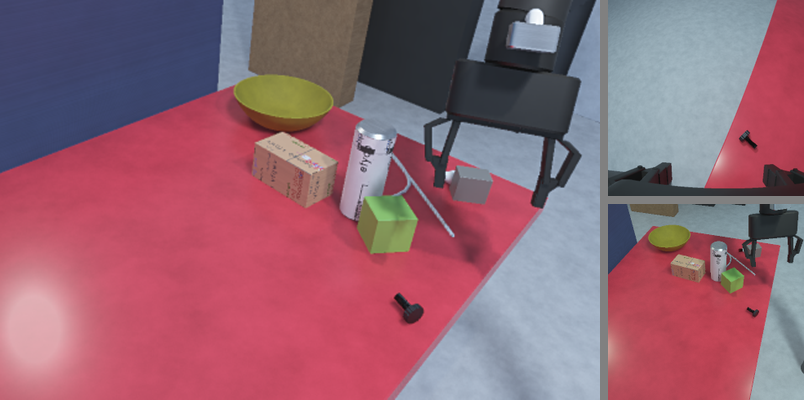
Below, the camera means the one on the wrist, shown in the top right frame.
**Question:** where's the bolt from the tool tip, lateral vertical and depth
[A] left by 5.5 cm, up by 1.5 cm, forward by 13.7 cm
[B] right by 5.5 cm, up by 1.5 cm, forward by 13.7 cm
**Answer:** [B]

